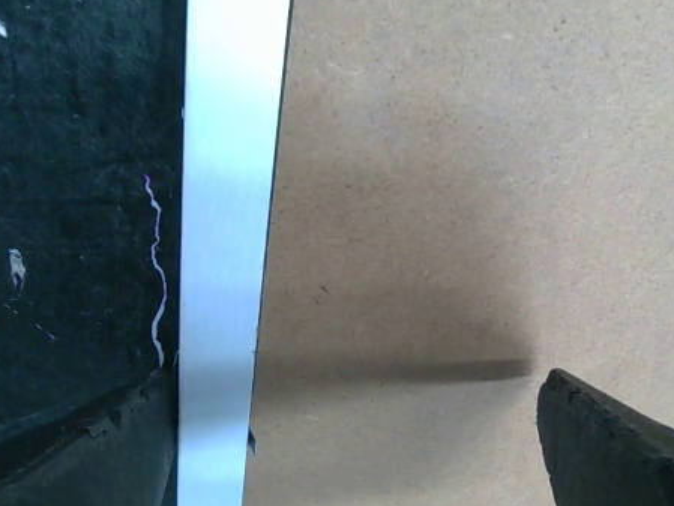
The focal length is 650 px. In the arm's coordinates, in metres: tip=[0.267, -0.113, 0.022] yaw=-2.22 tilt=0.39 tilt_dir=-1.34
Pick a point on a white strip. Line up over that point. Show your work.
White strip: pixel (239, 99)
Going straight down, the gripper lands at: (355, 374)
Offset right in the picture ≈ -0.020 m
Offset up in the picture ≈ 0.065 m
Picture right, in the arm's axes = (cos(yaw), sin(yaw)) = (cos(-2.22), sin(-2.22)) = (-0.605, -0.797)
Picture up, in the arm's axes = (-sin(yaw), cos(yaw)) = (0.797, -0.605)
Move = offset right * picture right + offset up * picture up = -0.020 * (-0.605, -0.797) + 0.065 * (0.797, -0.605) = (0.064, -0.023) m
New position = tip + move = (0.267, -0.113) + (0.064, -0.023) = (0.331, -0.136) m
Distance to move = sqrt(0.064^2 + (-0.023)^2) = 0.068 m
Lined up before moving (within 0.02 m)? 0.068 >= 0.02, so no
